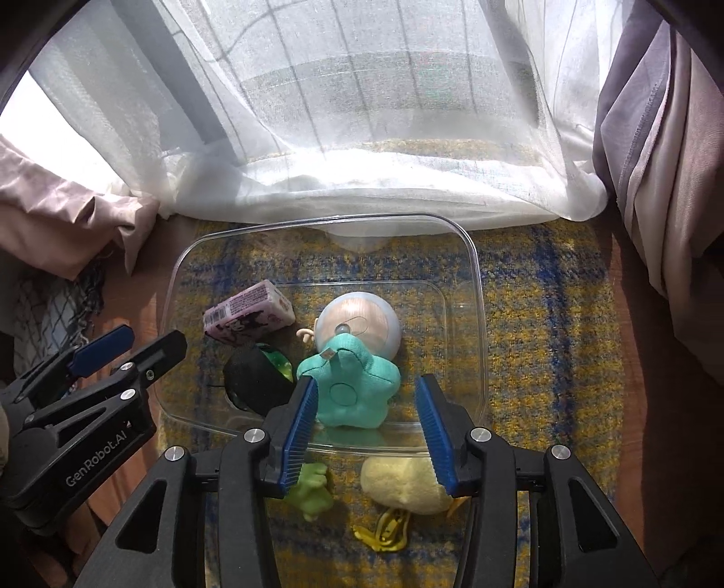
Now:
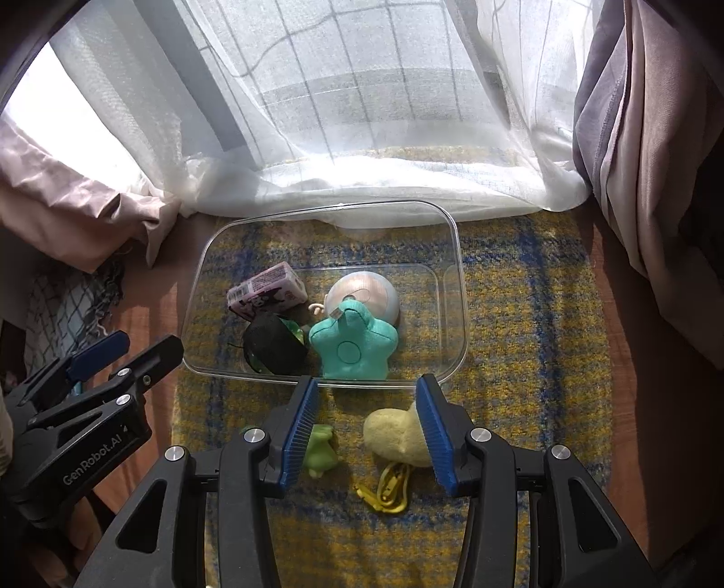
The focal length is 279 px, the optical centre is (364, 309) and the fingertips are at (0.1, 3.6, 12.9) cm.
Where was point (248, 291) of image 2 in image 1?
[226, 315]
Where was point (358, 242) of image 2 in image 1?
[352, 253]
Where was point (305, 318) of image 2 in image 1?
[293, 342]
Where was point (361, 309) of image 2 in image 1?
[357, 348]
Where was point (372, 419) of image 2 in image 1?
[370, 467]
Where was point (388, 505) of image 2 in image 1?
[387, 545]
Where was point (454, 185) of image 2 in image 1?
[466, 188]
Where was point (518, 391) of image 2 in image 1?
[529, 427]
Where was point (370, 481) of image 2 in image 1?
[368, 520]
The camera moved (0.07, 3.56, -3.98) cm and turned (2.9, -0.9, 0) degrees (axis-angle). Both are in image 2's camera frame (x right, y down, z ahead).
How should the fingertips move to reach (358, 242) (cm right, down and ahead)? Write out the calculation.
In image 1: (352, 253)
Lens distortion: small
Without the rotation = (352, 253) rotated by (-2.9, 0.9, 0) degrees = (356, 268)
Shift in y = 268 - 242 = 26 px
Pixels from centre = 268 - 309 = -41 px
Depth = (focal length × move down - pixels from centre × move ahead) / shift = (279 × 3.56 - (-41) × (-3.98)) / 26 = (993.24 - 163.18) / 26 = 830.06 / 26 = 31.9 cm
Right of the camera = (x - centre x) × depth / focal length = (358 - 364) × 31.9 / 279 = -0.7 cm
Down from the camera = (y - centre y) × depth / focal length = (242 - 309) × 31.9 / 279 = -7.7 cm
From the fingertips = (right, down, depth) - fingertips = (-0.7, -7.7, 31.9) - (0.1, 3.6, 12.9) = (-0.8, -11.3, 19.0) cm
If I closed now, would that point be between the fingertips? no
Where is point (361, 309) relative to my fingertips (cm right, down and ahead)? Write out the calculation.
In image 1: (357, 348)
Lens distortion: small
Without the rotation = (357, 348) rotated by (-2.9, 0.9, 0) degrees = (361, 363)
Shift in y = 363 - 309 = 54 px
Pixels from centre = 363 - 309 = 54 px
Depth = (focal length × move down - pixels from centre × move ahead) / shift = (279 × 3.56 - 54 × (-3.98)) / 54 = (993.24 - (-214.92)) / 54 = 1208.16 / 54 = 22.4 cm
Right of the camera = (x - centre x) × depth / focal length = (361 - 364) × 22.4 / 279 = -0.2 cm
Down from the camera = (y - centre y) × depth / focal length = (309 - 309) × 22.4 / 279 = 0.0 cm
From the fingertips = (right, down, depth) - fingertips = (-0.2, 0.0, 22.4) - (0.1, 3.6, 12.9) = (-0.3, -3.6, 9.5) cm
If I closed now, would that point be between the fingertips? no
